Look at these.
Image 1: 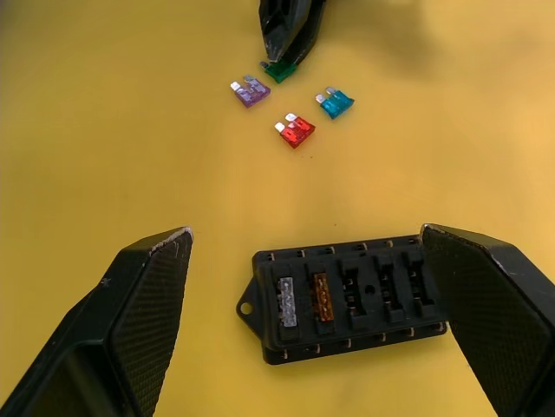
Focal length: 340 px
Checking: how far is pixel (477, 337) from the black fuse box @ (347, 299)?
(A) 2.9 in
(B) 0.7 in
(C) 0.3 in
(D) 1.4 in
A
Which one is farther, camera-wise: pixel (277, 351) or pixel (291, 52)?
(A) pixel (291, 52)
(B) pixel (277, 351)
A
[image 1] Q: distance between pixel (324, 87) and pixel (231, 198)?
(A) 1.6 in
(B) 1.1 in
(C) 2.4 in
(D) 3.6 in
D
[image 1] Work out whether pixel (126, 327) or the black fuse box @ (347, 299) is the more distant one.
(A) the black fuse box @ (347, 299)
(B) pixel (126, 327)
A
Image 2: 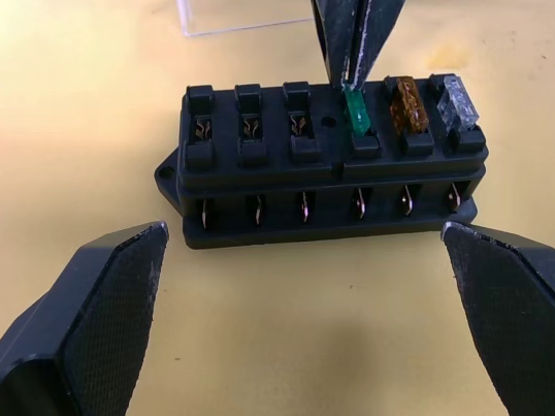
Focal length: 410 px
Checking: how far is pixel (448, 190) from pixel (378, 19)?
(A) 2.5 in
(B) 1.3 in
A
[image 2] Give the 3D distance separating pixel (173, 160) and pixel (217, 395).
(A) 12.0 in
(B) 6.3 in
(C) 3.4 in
C
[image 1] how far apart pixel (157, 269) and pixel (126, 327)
0.6 in
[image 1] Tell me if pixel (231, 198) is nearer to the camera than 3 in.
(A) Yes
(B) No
B
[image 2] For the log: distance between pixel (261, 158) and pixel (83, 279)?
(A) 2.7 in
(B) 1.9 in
A
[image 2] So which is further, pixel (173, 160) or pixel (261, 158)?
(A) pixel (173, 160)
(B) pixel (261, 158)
A
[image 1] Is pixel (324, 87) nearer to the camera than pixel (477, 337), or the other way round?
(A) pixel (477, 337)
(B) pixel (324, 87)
A
